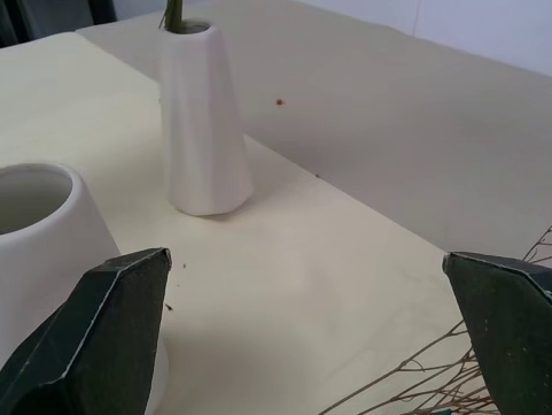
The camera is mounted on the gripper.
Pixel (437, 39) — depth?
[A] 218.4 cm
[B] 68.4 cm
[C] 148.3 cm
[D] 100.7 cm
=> B
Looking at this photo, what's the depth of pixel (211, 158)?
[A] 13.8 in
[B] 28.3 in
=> A
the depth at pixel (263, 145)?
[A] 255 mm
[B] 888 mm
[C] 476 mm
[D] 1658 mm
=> C
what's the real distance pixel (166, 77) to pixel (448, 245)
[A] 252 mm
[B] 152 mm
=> A
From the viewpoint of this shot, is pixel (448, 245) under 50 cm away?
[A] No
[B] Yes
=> B
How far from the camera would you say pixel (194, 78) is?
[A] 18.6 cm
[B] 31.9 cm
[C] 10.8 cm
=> B
